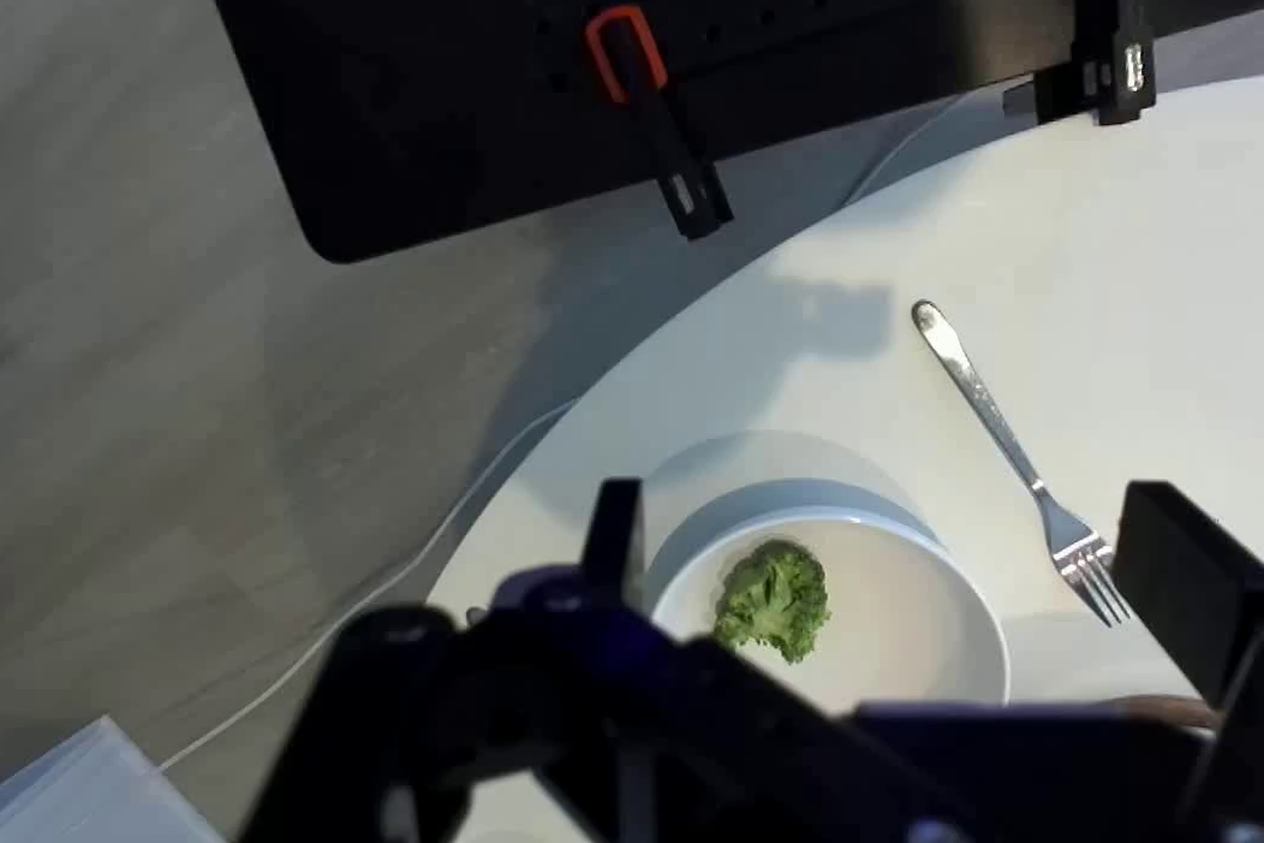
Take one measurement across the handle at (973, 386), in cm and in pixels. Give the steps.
Actual span ~ 12.2 cm
Endpoints: (917, 302), (1046, 495)
Span in the image = sqrt((1046 - 917)**2 + (495 - 302)**2) = 232 px
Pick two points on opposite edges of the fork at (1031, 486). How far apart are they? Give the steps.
Actual span ~ 19.7 cm
Endpoints: (915, 325), (1127, 619)
Span in the image = sqrt((1127 - 915)**2 + (619 - 325)**2) = 362 px
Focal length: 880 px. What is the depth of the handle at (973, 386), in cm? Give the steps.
Distance from the camera = focal length * actual span / span in the image = 880 * 12.2 / 232 = 46.3 cm
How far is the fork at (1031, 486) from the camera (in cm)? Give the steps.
Distance from the camera = focal length * actual span / span in the image = 880 * 19.7 / 362 = 47.9 cm
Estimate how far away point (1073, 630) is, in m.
0.478
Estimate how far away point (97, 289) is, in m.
1.256
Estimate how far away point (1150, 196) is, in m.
0.416
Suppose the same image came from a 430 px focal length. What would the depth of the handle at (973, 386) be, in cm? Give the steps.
Distance from the camera = focal length * actual span / span in the image = 430 * 12.2 / 232 = 22.6 cm
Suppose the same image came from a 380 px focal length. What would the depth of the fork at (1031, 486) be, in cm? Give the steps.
Distance from the camera = focal length * actual span / span in the image = 380 * 19.7 / 362 = 20.7 cm
